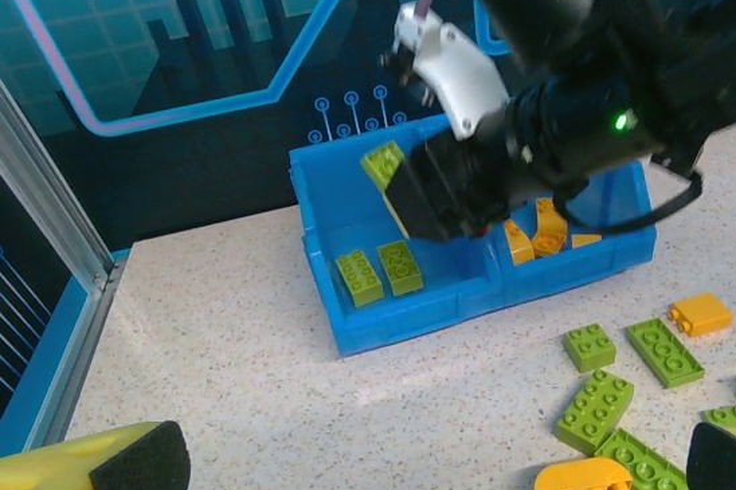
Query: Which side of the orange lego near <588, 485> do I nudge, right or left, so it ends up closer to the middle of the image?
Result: Right
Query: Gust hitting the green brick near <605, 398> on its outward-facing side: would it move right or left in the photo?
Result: Left
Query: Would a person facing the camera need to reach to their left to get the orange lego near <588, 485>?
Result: Yes
